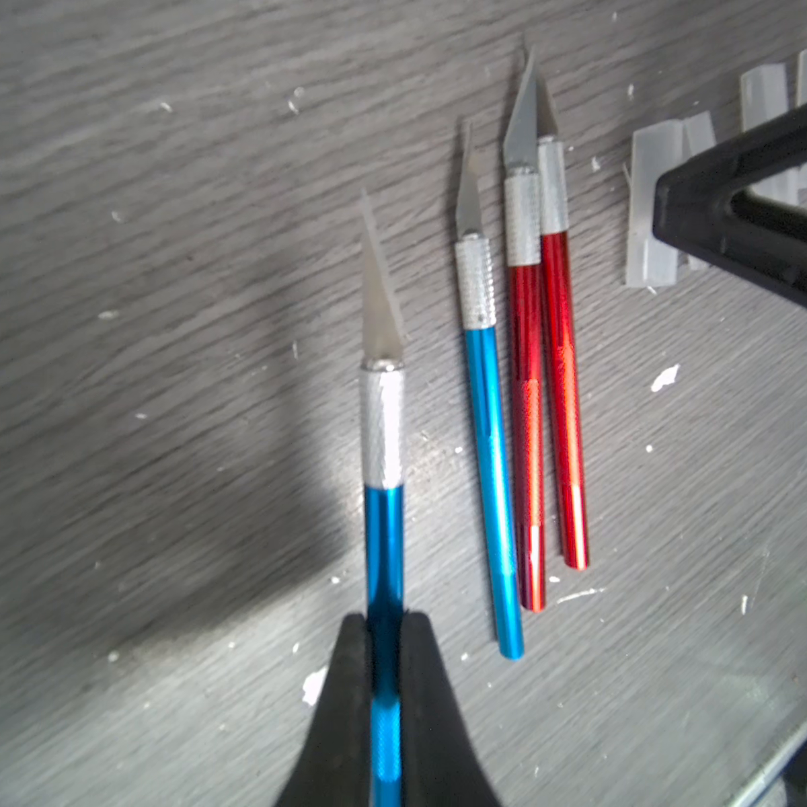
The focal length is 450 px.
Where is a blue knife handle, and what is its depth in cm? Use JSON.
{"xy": [479, 340], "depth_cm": 11.1}
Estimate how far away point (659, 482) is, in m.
0.15
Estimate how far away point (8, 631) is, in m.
0.09
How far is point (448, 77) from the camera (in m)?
0.10
